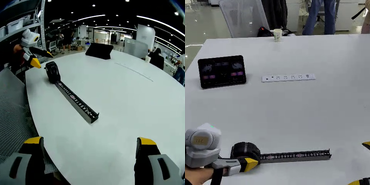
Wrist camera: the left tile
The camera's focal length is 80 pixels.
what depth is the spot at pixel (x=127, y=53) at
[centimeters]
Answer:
Depth: 100.3 cm.
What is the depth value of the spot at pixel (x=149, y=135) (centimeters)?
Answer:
Somewhere near 16.1 cm.
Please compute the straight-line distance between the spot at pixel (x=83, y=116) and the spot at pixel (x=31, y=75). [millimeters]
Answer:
About 437 mm.
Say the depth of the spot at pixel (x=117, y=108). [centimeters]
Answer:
Somewhere near 23.4 cm.
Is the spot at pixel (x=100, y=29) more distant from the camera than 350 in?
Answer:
No
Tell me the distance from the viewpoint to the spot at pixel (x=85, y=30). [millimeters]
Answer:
The spot at pixel (x=85, y=30) sits about 4413 mm away.
